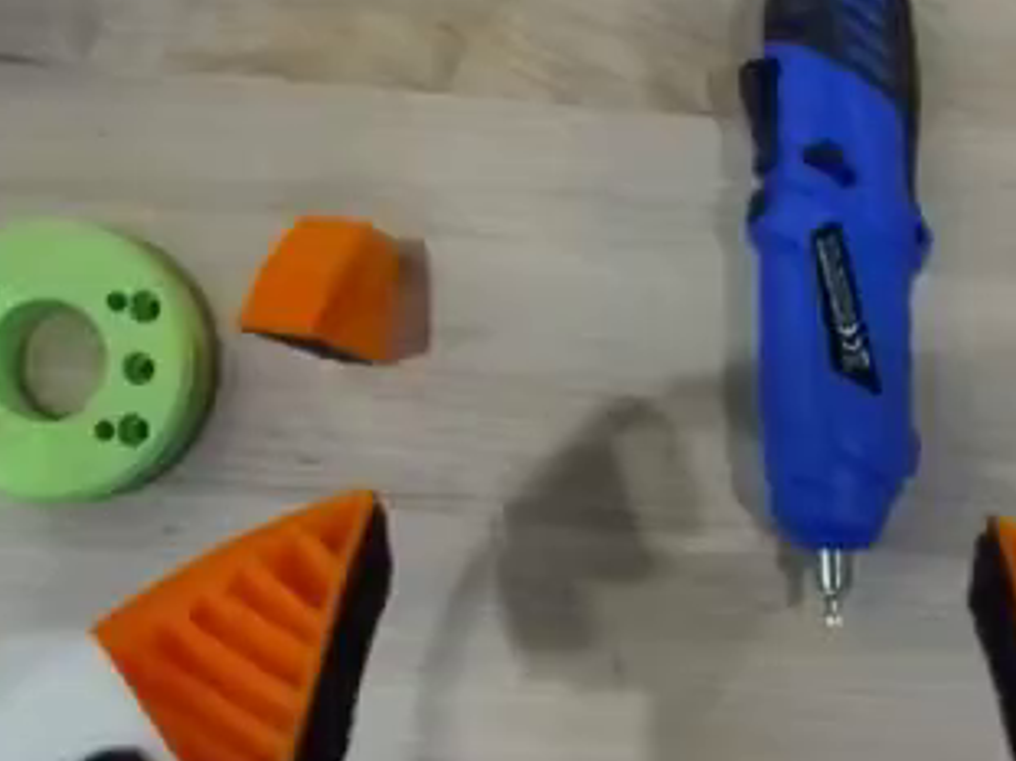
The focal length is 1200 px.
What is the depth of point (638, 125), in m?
0.39
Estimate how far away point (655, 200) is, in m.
0.39
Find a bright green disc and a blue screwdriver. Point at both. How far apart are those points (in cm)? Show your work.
Bright green disc: at (50, 266), depth ≈ 36.8 cm
Blue screwdriver: at (841, 236), depth ≈ 34.8 cm
Gap in the image plane ≈ 24.0 cm
Depth gap = 36.8 − 34.8 = 2.0 cm
Straight-line distance = √(gap in the image plane² + depth gap²) = √(24.0² + 2.0²) = 24.1 cm
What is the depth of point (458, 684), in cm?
38.9
